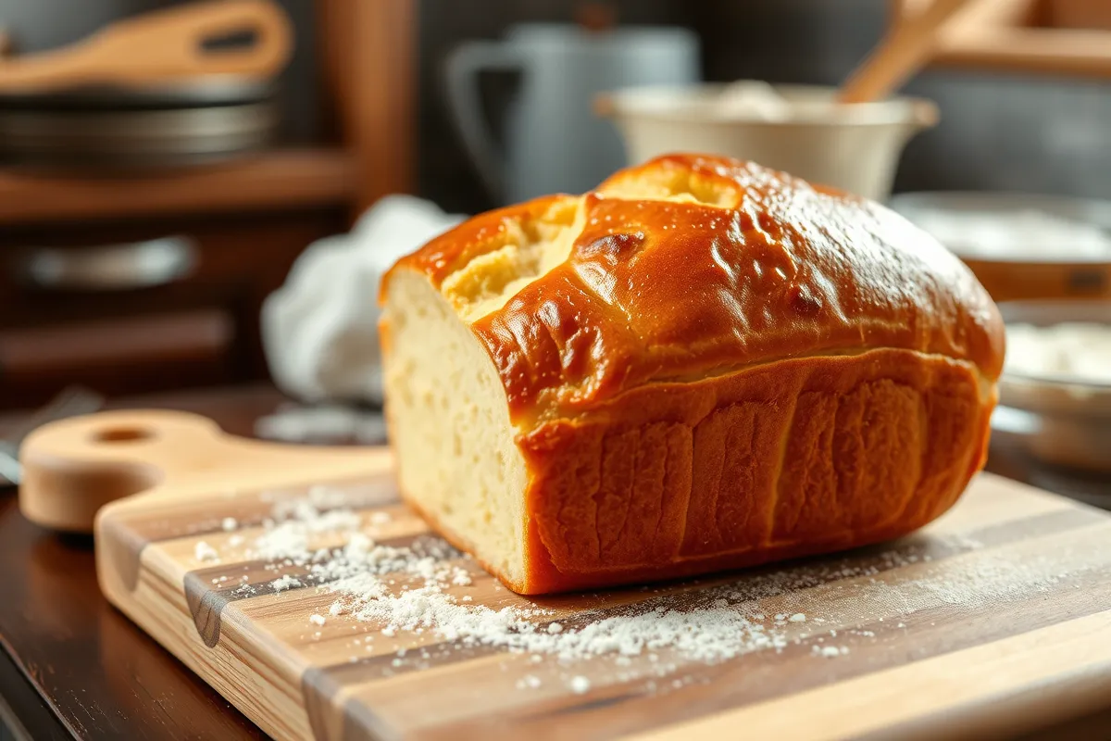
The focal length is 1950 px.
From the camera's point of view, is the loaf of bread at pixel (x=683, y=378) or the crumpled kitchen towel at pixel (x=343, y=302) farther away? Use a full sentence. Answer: When the crumpled kitchen towel at pixel (x=343, y=302) and the loaf of bread at pixel (x=683, y=378) are compared by camera distance, the farther is the crumpled kitchen towel.
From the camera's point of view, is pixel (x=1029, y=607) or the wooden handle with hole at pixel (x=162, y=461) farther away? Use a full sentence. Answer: When the wooden handle with hole at pixel (x=162, y=461) and pixel (x=1029, y=607) are compared by camera distance, the farther is the wooden handle with hole at pixel (x=162, y=461).
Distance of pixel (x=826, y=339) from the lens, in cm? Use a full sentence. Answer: In camera coordinates, pixel (x=826, y=339) has a depth of 58.6 centimeters.
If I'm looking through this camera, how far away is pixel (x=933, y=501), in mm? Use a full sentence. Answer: Relative to the camera, pixel (x=933, y=501) sits at a depth of 625 millimeters.
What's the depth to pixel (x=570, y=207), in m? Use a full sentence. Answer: Looking through the camera, pixel (x=570, y=207) is about 0.625 meters away.
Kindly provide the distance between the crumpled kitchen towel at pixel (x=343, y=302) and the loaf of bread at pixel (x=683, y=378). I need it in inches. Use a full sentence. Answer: The straight-line distance between the crumpled kitchen towel at pixel (x=343, y=302) and the loaf of bread at pixel (x=683, y=378) is 10.4 inches.
